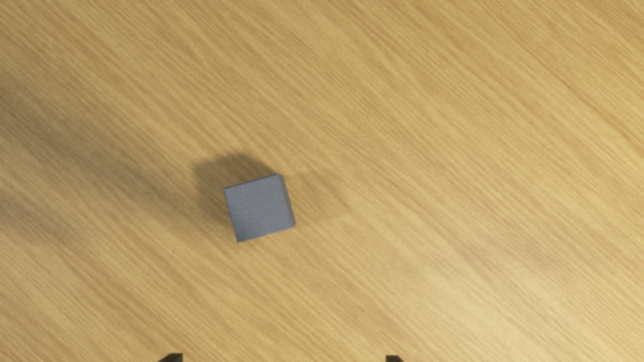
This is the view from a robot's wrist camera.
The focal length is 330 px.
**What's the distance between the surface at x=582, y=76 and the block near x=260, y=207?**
18.0 cm

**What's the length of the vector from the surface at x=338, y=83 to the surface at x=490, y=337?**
15.3 cm

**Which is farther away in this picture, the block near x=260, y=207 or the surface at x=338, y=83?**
The surface at x=338, y=83

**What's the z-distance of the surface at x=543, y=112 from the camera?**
17.5 cm

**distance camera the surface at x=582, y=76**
17.6 cm

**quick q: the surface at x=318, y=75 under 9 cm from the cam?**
No

